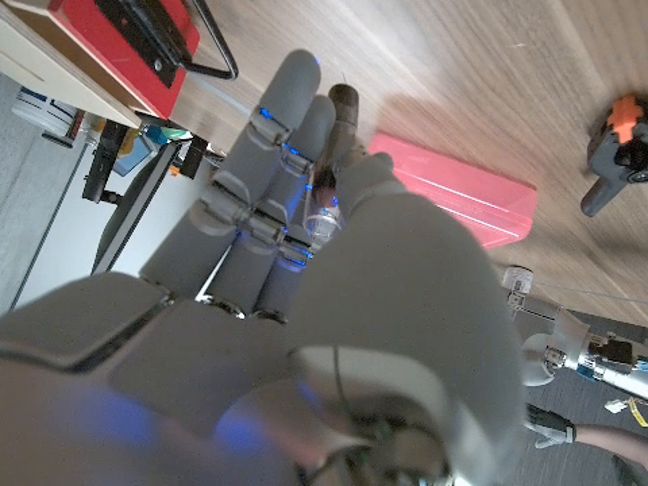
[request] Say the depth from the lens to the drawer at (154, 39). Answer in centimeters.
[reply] 24.9
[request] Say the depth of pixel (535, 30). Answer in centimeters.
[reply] 18.8
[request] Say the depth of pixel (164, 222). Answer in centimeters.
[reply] 217.4
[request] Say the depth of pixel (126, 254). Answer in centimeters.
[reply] 207.4
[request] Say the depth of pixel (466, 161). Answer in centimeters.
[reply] 34.6
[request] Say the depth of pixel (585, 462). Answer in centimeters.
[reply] 153.3
